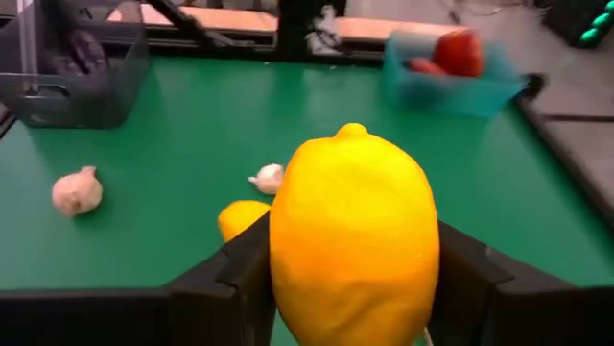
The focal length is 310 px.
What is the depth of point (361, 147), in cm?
8.6
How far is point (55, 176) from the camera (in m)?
0.352
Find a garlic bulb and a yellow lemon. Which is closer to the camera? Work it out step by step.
Garlic bulb: at (78, 187), depth ≈ 29.8 cm
Yellow lemon: at (355, 234), depth ≈ 7.3 cm
Comparison: 7.3 < 29.8
Answer: yellow lemon
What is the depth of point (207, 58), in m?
0.529
